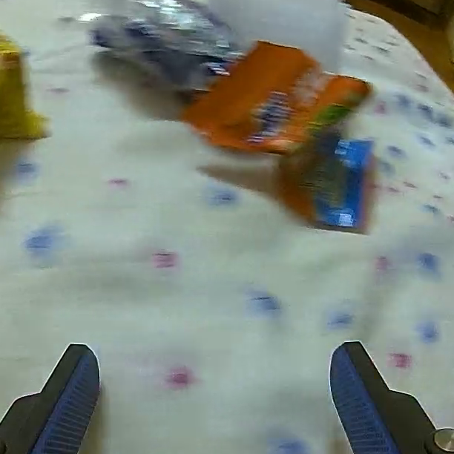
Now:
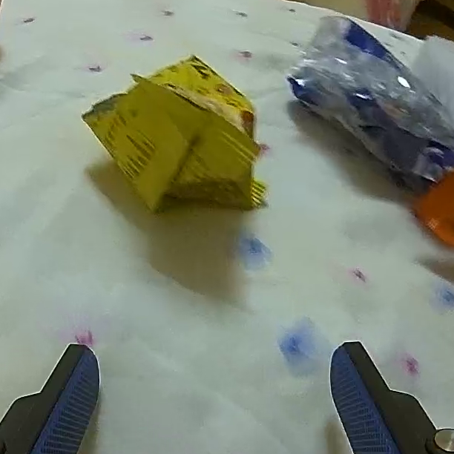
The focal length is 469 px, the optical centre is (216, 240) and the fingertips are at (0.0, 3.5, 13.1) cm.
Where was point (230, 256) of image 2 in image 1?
[2, 177]
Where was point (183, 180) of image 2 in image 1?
out of view
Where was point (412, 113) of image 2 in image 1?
[185, 34]
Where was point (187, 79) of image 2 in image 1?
out of view
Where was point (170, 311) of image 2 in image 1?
out of view
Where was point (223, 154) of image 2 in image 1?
out of view
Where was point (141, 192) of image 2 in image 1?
out of view
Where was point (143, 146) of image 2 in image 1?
out of view
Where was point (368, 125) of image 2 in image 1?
[146, 53]
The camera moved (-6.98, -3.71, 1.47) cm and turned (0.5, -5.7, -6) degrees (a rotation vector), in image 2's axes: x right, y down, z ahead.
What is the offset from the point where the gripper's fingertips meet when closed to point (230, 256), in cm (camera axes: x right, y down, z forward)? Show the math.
Match in image 1: (2, 177)
Lens distortion: too large to triangulate
Estimated depth ~ 16.5 cm
Right of the camera = (x - centre x) * depth / focal length = (230 - 216) * 16.5 / 469 = 0.5 cm
Down from the camera = (y - centre y) * depth / focal length = (256 - 240) * 16.5 / 469 = 0.6 cm
From the fingertips = (right, down, depth) - fingertips = (0.5, 0.6, 16.5) - (0.0, 3.5, 13.1) = (0.5, -2.9, 3.4) cm
Between the fingers? no
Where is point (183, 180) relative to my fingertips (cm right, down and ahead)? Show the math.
Match in image 1: out of view, so can't triangulate
Estimated depth ~ 15.4 cm
Right of the camera = (x - centre x) * depth / focal length = (183 - 216) * 15.4 / 469 = -1.1 cm
Down from the camera = (y - centre y) * depth / focal length = (180 - 240) * 15.4 / 469 = -2.0 cm
From the fingertips = (right, down, depth) - fingertips = (-1.1, -2.0, 15.4) - (0.0, 3.5, 13.1) = (-1.1, -5.5, 2.3) cm
Between the fingers? no
